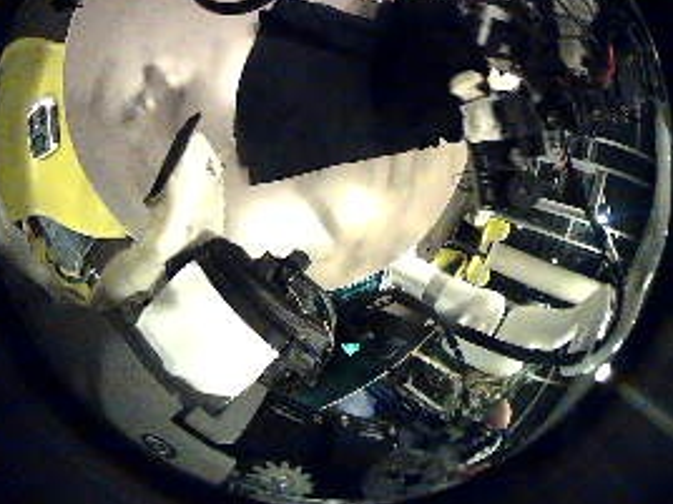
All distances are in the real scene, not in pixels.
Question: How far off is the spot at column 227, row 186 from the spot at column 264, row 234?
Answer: About 7.4 centimeters.

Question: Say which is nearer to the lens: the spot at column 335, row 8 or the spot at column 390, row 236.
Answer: The spot at column 335, row 8.

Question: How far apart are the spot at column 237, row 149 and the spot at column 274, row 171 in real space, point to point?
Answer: About 4.6 centimeters.

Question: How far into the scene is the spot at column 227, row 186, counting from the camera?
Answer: About 16.8 centimeters.

